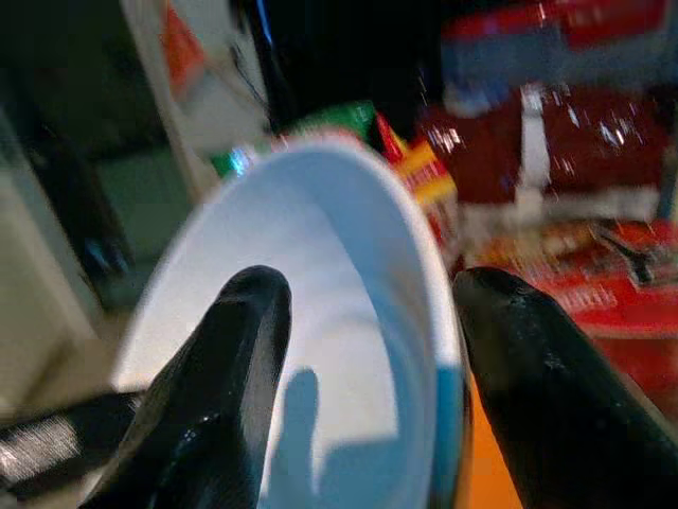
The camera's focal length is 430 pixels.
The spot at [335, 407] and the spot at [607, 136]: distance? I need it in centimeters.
It's about 27.5 cm.
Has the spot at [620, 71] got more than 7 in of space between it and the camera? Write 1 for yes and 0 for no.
1
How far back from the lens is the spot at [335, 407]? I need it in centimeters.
14.2 cm, roughly.
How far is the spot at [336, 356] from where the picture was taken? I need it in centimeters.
14.9 cm or so.
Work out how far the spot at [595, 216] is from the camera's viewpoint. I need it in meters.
It's roughly 0.295 m from the lens.
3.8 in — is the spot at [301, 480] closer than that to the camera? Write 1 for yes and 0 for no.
0
